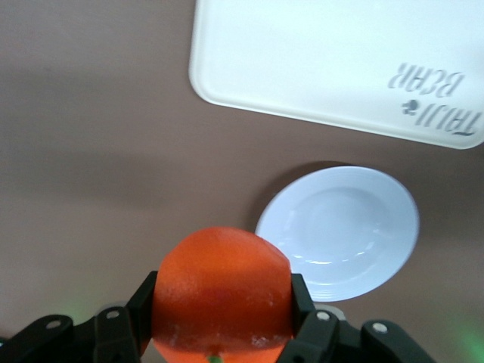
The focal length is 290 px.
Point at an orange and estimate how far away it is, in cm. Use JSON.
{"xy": [221, 280], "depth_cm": 12.0}
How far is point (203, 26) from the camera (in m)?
0.31
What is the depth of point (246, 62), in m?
0.33
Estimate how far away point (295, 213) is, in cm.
39.5
